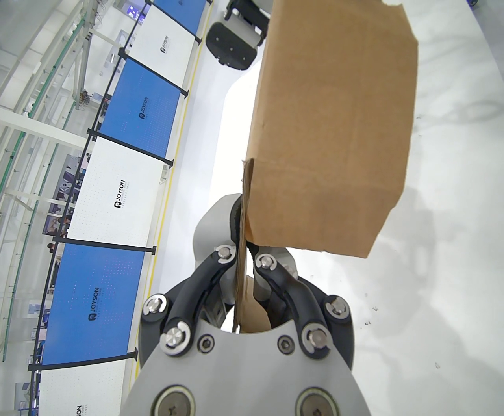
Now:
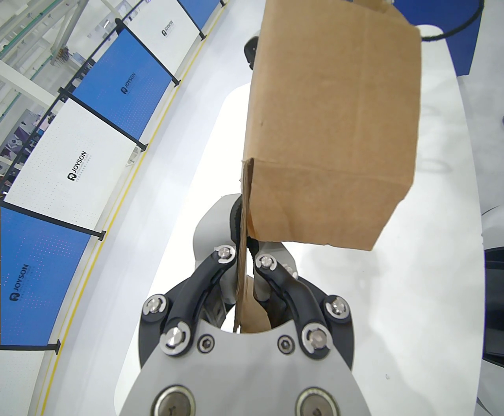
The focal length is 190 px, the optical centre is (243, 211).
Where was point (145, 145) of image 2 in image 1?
[171, 161]
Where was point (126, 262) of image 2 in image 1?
[178, 270]
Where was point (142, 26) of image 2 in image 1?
[142, 49]
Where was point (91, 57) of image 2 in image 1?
[107, 92]
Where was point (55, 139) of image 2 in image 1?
[96, 175]
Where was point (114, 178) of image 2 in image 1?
[152, 197]
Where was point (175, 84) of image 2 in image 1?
[185, 95]
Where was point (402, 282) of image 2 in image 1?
[445, 258]
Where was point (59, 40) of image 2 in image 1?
[76, 85]
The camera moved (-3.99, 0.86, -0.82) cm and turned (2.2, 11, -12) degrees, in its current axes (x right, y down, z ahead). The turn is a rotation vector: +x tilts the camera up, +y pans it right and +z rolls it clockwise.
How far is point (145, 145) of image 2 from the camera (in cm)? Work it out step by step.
Same point in image 1: (171, 161)
Lens distortion: small
Without the rotation = (171, 161) rotated by (-2.2, -11, 12) degrees = (140, 146)
Shift in x = 140 - 145 = -5 px, too small to triangulate
Depth ~ 256.9 cm
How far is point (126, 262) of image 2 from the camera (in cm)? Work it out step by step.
Same point in image 1: (178, 270)
Lens distortion: small
Without the rotation = (178, 270) rotated by (-2.2, -11, 12) degrees = (119, 264)
Shift in x = 119 - 126 = -7 px, too small to triangulate
Depth ~ 177.0 cm
